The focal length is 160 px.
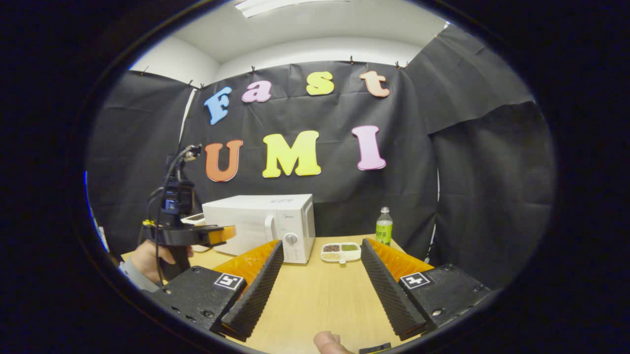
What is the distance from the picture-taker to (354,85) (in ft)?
2.822

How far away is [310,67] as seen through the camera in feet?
2.879

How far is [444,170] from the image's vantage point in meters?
0.689

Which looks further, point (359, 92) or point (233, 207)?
point (359, 92)

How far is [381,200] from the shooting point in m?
0.829

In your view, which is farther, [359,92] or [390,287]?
[359,92]

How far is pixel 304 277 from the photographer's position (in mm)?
398

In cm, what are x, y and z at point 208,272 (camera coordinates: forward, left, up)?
(6.5, 6.7, -6.6)

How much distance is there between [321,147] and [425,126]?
0.728 meters

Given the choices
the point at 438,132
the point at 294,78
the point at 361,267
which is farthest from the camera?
the point at 294,78

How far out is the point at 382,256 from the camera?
110 mm

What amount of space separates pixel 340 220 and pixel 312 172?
340 mm

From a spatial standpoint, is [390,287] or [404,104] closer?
[390,287]

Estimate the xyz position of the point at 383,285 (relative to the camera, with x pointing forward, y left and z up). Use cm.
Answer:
(7.7, -4.7, -8.3)

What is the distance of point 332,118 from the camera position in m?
0.882

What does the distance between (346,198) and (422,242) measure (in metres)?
0.653

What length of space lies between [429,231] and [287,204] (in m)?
0.952

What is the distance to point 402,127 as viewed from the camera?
82.3cm

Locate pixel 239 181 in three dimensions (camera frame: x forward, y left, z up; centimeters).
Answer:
(90.5, 47.1, -0.8)

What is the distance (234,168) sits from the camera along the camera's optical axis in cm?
90.5

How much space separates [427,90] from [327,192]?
3.326 ft

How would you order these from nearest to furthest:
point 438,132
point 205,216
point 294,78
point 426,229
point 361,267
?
point 361,267 < point 205,216 < point 438,132 < point 426,229 < point 294,78

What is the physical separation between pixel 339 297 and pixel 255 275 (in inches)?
13.73
